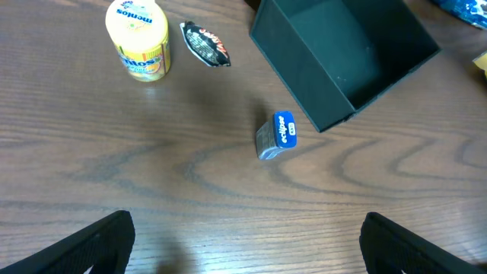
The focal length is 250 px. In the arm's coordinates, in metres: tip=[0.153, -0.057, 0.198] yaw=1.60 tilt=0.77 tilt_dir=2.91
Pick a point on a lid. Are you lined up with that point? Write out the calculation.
Lid: at (135, 20)
Going straight down, the gripper lands at: (199, 212)
Gap right in the image ~ -0.078 m
Gap up in the image ~ 0.174 m
Image right, in the arm's axes = (cos(yaw), sin(yaw)) = (cos(1.60), sin(1.60)) = (-0.029, 1.000)
Image up, in the arm's axes = (-sin(yaw), cos(yaw)) = (-1.000, -0.029)
Move = gap right * image right + gap up * image up = -0.078 * (-0.029, 1.000) + 0.174 * (-1.000, -0.029) = (-0.172, -0.083) m
New position = tip + move = (0.153, -0.057) + (-0.172, -0.083) = (-0.019, -0.140) m
Length of the move = sqrt((-0.172)**2 + (-0.083)**2) = 0.191 m
Lined up (within 0.02 m)? 0.191 >= 0.02, so no
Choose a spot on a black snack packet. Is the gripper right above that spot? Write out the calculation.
Black snack packet: at (205, 45)
Going straight down, the gripper lands at: (199, 212)
Gap right in the image ~ -0.007 m (measured parallel to the ground, though from here the point appears right of the landing spot)
Gap up in the image ~ 0.213 m
Image right, in the arm's axes = (cos(yaw), sin(yaw)) = (cos(1.60), sin(1.60)) = (-0.029, 1.000)
Image up, in the arm's axes = (-sin(yaw), cos(yaw)) = (-1.000, -0.029)
Move = gap right * image right + gap up * image up = -0.007 * (-0.029, 1.000) + 0.213 * (-1.000, -0.029) = (-0.213, -0.013) m
New position = tip + move = (0.153, -0.057) + (-0.213, -0.013) = (-0.060, -0.070) m
Length of the move = sqrt((-0.213)**2 + (-0.013)**2) = 0.213 m
Lined up (within 0.02 m)? 0.213 >= 0.02, so no
